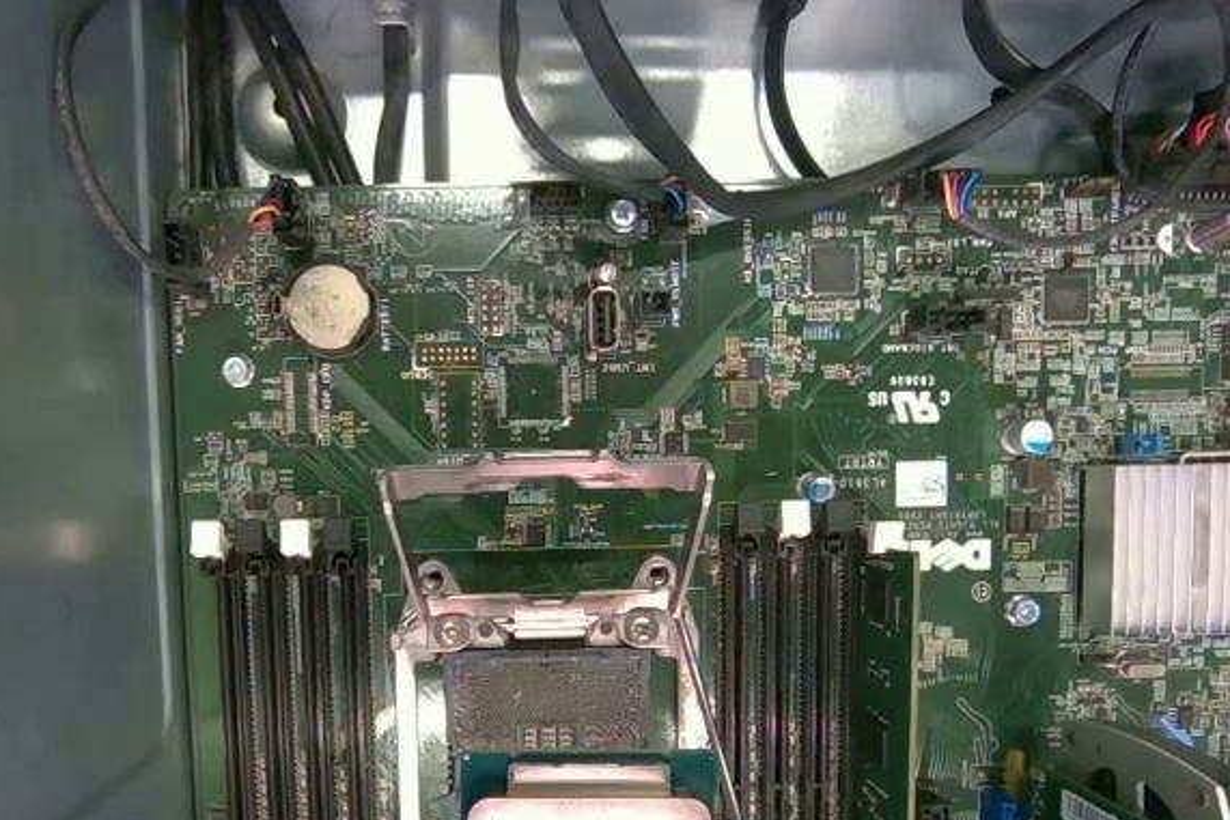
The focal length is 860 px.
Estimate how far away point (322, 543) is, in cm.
20.4
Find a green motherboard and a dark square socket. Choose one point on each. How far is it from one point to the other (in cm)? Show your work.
Green motherboard: pixel (500, 366), depth ≈ 21.3 cm
Dark square socket: pixel (546, 700), depth ≈ 21.2 cm
Gap in the image plane ≈ 8.4 cm
Depth gap = 21.3 - 21.2 = 0.1 cm
Total distance = sqrt(gap in the image plane^2 + depth gap^2) = sqrt(8.4^2 + 0.1^2) = 8.4 cm
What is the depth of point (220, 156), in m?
0.221
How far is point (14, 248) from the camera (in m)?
0.152
